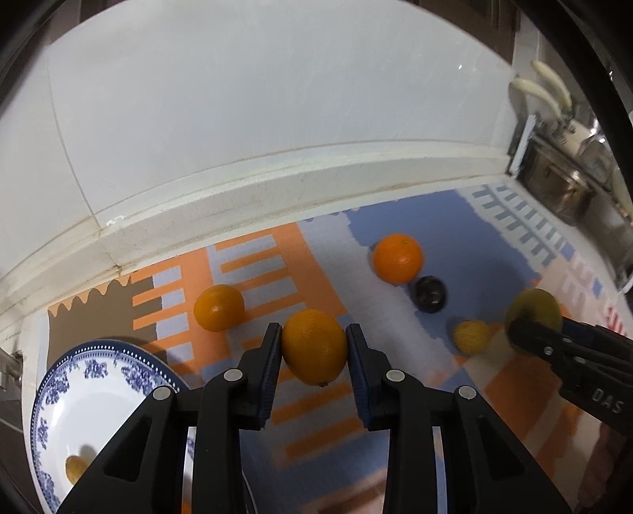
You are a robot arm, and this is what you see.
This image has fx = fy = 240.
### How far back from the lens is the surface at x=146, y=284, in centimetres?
about 17.5 cm

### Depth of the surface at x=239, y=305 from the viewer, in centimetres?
about 15.1 cm

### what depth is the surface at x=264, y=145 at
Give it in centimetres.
about 20.0 cm

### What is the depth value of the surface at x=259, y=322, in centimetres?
about 16.2 cm

